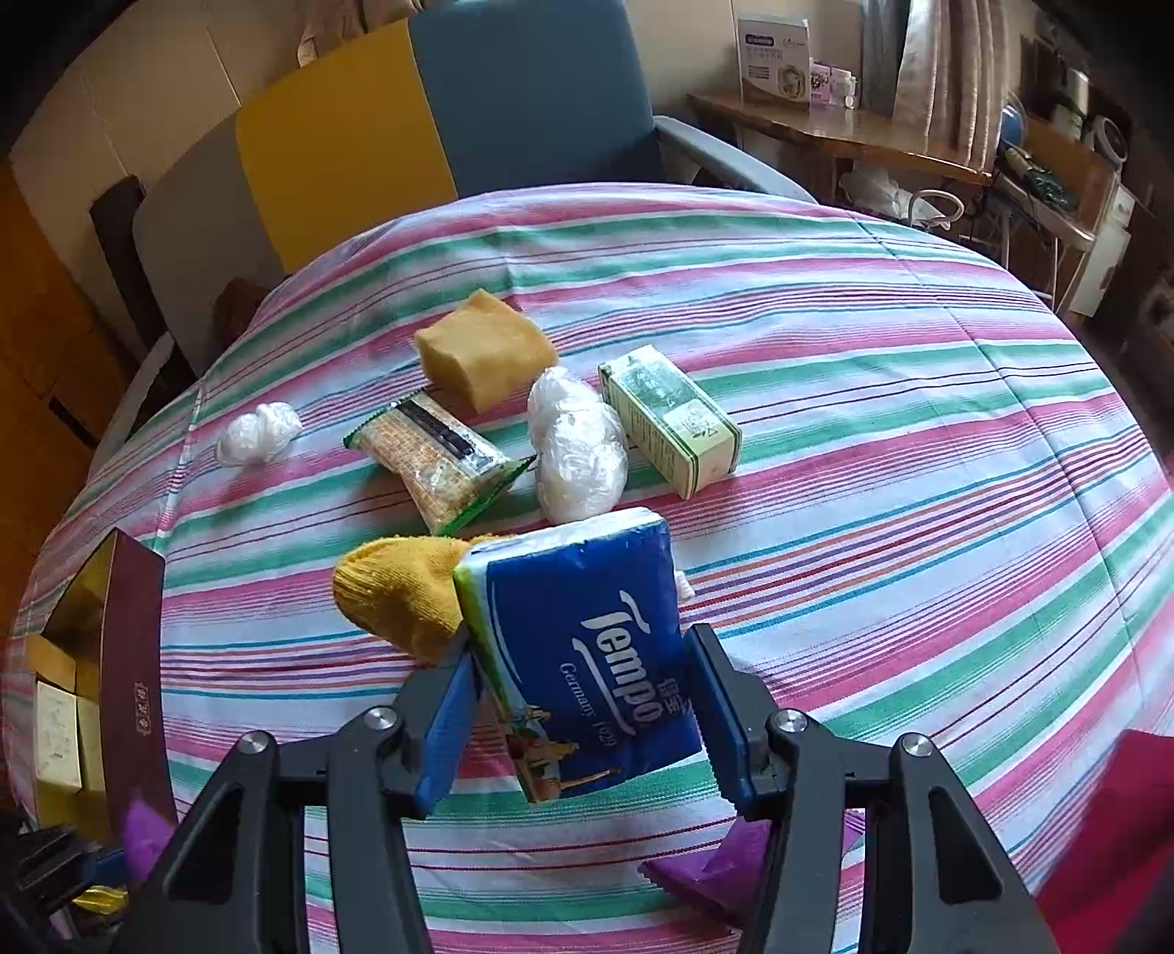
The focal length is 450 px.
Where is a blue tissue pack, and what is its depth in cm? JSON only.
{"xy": [587, 654], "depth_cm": 10.0}
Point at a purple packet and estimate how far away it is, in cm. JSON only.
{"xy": [704, 874], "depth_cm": 9.9}
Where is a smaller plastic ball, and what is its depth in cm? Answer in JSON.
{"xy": [257, 434], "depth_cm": 24.4}
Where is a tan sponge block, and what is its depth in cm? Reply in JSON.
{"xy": [484, 349], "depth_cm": 23.4}
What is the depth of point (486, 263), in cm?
29.3
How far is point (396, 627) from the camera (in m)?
0.144
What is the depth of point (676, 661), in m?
0.105
